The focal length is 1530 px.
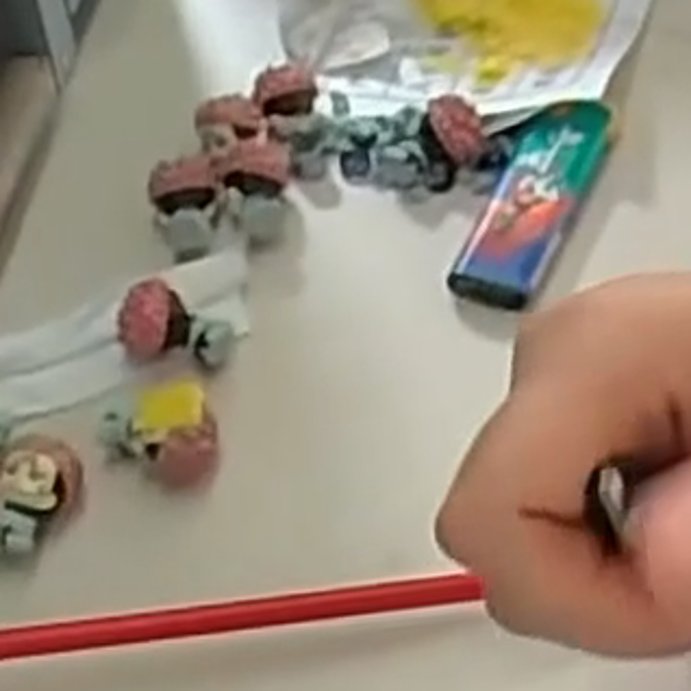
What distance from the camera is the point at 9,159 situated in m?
0.429

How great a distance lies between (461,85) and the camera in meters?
0.464

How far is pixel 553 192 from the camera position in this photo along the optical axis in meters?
0.419

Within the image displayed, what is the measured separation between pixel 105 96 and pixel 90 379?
0.115 metres

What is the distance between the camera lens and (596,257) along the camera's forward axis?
0.415m

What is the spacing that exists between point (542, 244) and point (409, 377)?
0.162ft

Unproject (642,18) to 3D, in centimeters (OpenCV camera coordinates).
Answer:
(9.2, -10.1, 47.1)

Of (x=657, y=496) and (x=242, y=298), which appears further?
(x=242, y=298)

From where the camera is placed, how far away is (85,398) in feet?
1.291

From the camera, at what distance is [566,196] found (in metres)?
0.420

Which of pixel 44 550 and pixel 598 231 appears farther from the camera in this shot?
pixel 598 231

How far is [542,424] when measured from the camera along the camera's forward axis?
21.9 centimetres

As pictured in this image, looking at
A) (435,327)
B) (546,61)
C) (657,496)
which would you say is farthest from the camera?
(546,61)

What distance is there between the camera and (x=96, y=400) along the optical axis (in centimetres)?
39.2

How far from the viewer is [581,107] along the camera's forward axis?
0.434 metres

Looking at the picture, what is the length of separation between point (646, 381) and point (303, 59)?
280 millimetres

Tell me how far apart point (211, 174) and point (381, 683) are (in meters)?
0.157

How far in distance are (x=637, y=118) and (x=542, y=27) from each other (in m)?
0.050

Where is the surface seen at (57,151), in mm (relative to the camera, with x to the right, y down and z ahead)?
(-89, -60, 466)

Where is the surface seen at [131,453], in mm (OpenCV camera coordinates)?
(-53, 26, 375)

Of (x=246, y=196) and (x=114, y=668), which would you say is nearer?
(x=114, y=668)

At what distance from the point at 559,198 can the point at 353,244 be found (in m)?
0.058

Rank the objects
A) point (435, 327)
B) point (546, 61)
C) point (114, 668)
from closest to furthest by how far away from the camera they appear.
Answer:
point (114, 668) < point (435, 327) < point (546, 61)
